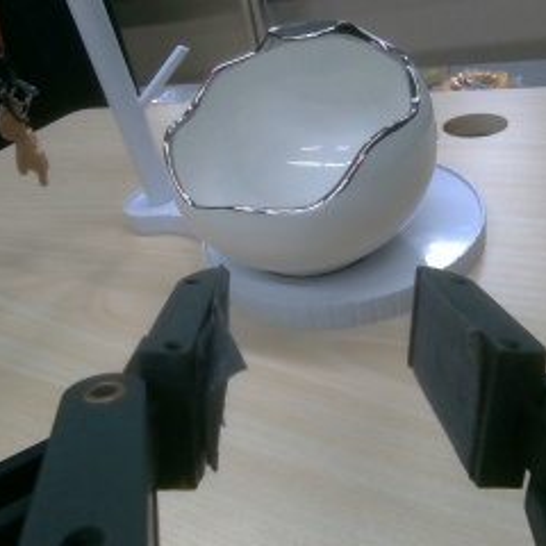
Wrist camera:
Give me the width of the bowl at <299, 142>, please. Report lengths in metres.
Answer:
0.123 m
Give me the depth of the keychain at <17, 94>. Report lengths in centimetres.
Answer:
30.7 cm
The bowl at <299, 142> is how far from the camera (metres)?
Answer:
0.292 m
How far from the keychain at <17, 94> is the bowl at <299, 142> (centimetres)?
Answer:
18.0 cm
